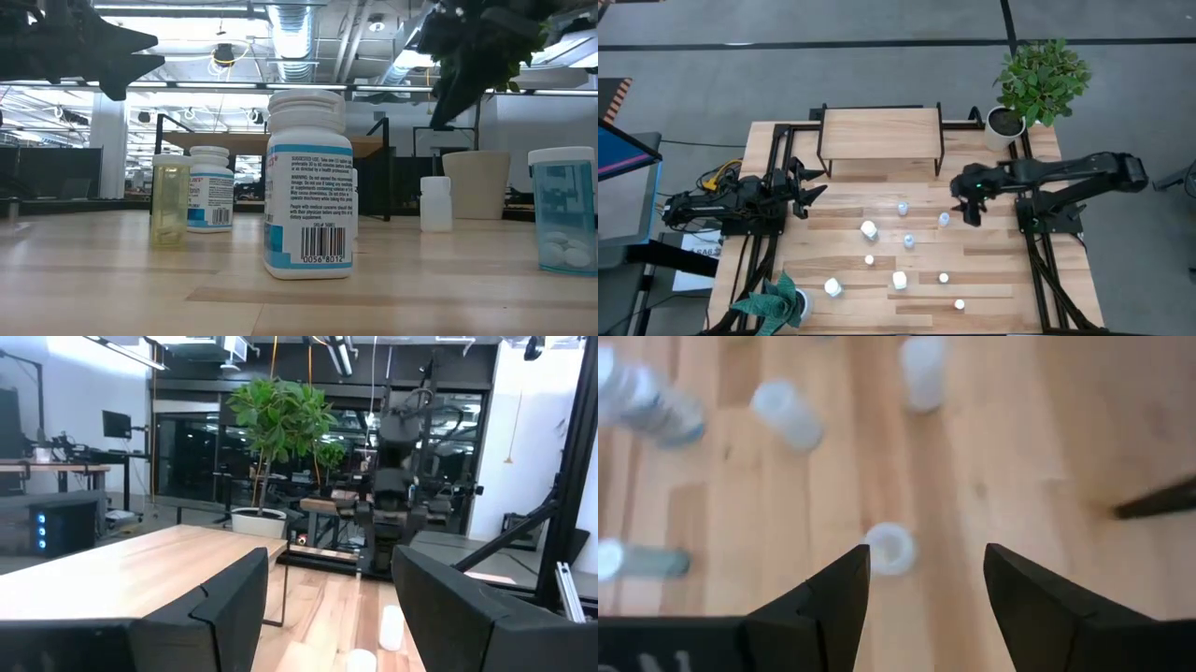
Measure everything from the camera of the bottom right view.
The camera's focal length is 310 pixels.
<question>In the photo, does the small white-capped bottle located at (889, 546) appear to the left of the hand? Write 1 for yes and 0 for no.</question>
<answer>1</answer>
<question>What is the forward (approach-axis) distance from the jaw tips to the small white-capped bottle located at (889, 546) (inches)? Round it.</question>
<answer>About 5 inches</answer>
